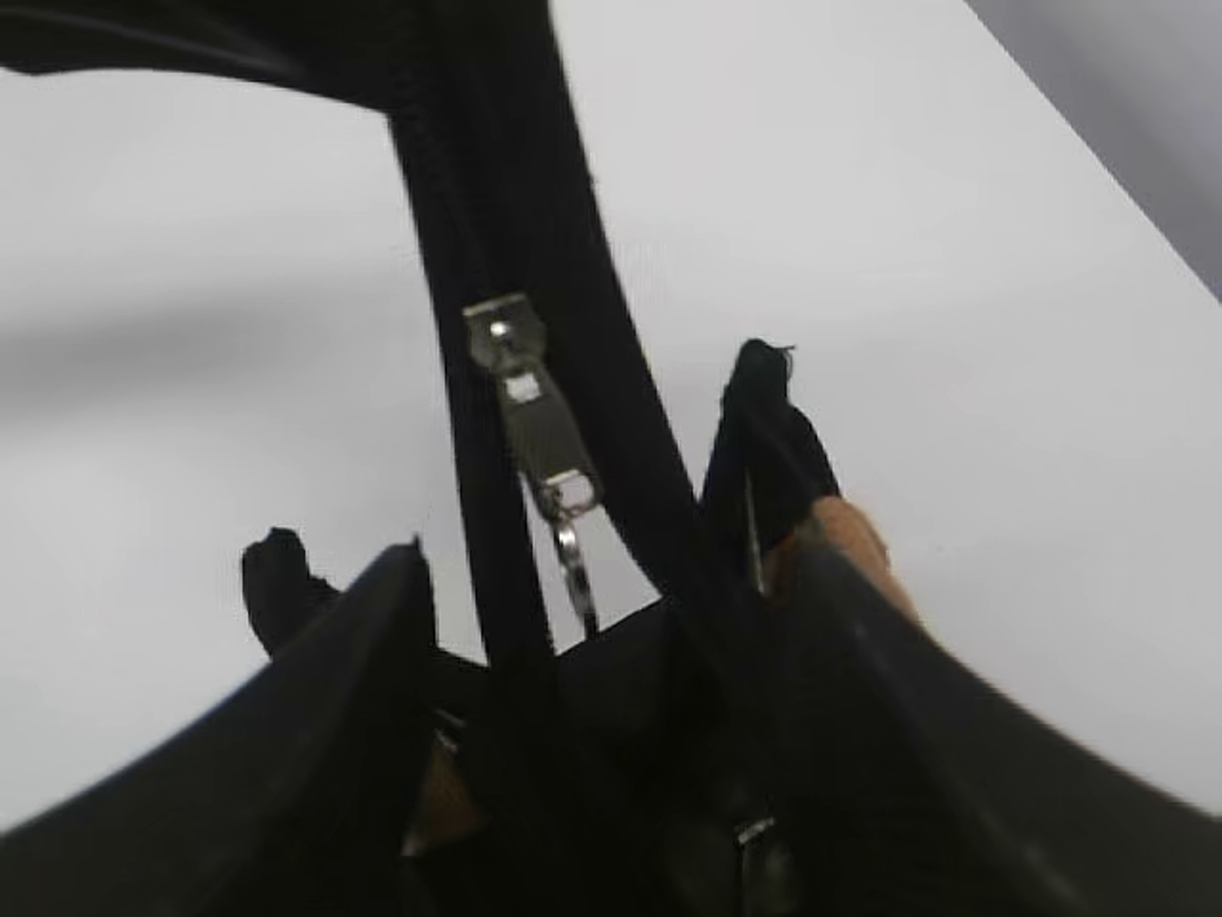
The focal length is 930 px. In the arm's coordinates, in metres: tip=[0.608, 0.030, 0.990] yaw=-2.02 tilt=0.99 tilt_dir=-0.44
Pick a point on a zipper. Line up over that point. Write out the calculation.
Zipper: pixel (466, 247)
Going straight down, the gripper lands at: (604, 865)
Gap right in the picture ≈ -0.018 m
Gap up in the picture ≈ 0.042 m
Picture right, in the arm's axes = (cos(yaw), sin(yaw)) = (cos(-2.02), sin(-2.02)) = (-0.434, -0.901)
Picture up, in the arm's axes = (-sin(yaw), cos(yaw)) = (0.901, -0.434)
Move = gap right * picture right + gap up * picture up = -0.018 * (-0.434, -0.901) + 0.042 * (0.901, -0.434) = (0.046, -0.002) m
New position = tip + move = (0.608, 0.030) + (0.046, -0.002) = (0.654, 0.028) m
Length of the move = sqrt(0.046^2 + (-0.002)^2) = 0.046 m
Lined up to begin with (within 0.02 m)? 0.046 >= 0.02, so no
